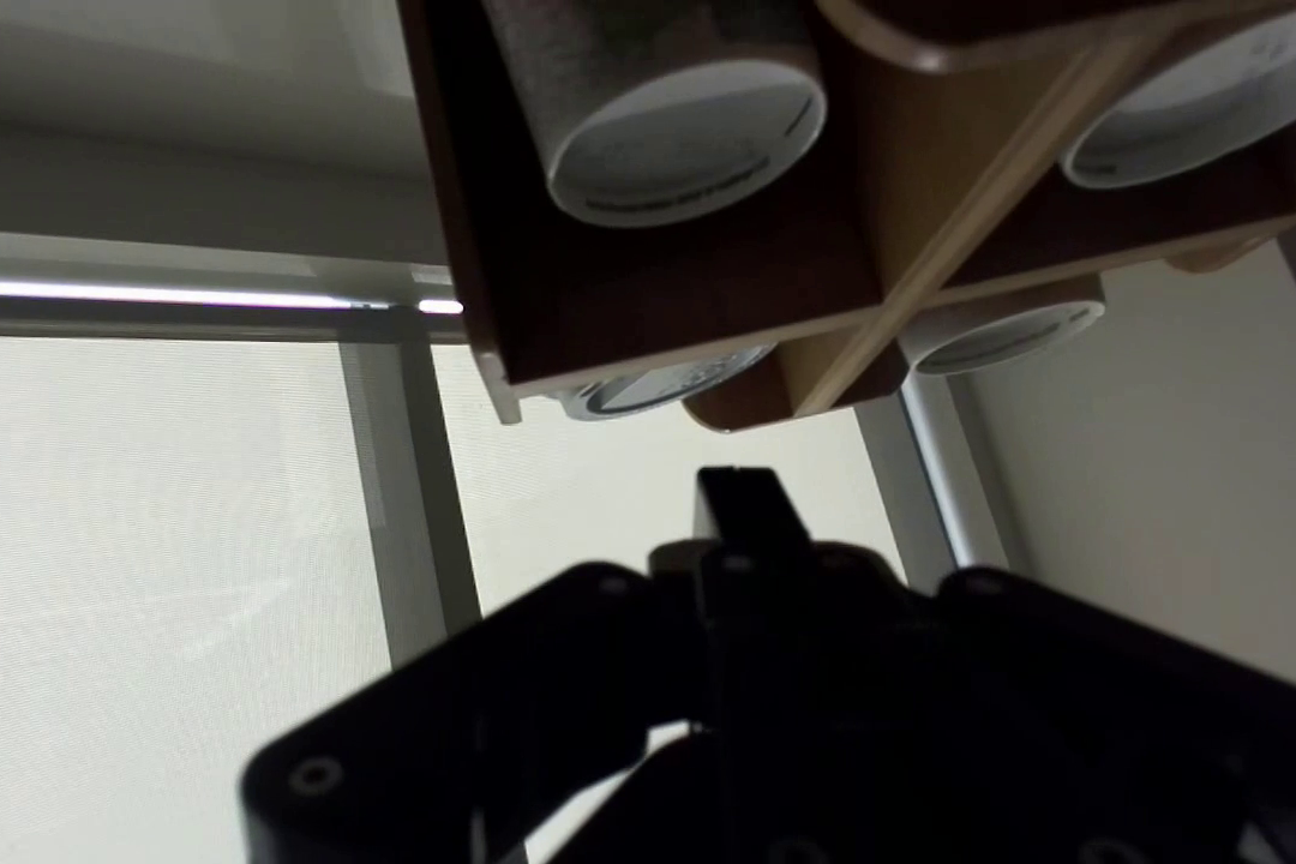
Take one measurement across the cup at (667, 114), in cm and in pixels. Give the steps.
Physical span ~ 6.5 cm
Opposite edges: (523, 114), (825, 114)
Apparent span = 825 - 523 = 302 px
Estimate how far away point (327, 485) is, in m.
0.90
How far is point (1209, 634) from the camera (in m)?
1.05
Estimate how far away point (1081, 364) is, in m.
1.15
